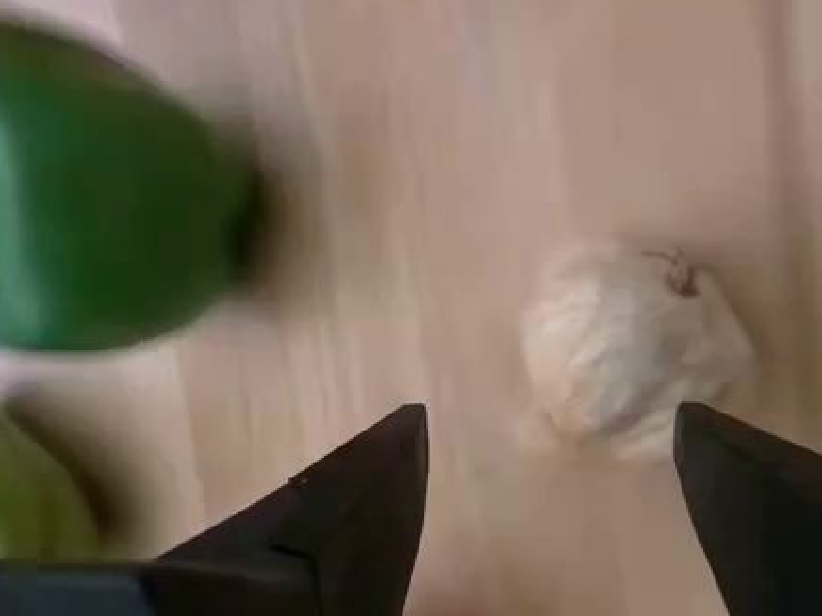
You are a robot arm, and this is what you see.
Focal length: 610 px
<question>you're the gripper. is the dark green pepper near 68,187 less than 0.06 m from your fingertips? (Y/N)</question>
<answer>N</answer>
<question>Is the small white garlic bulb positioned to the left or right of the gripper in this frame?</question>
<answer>Right, judging by the image.</answer>
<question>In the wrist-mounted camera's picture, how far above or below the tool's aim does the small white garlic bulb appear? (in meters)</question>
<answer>It's 0.011 m up.</answer>
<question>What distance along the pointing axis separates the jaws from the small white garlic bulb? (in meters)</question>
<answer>The small white garlic bulb: 0.019 m.</answer>
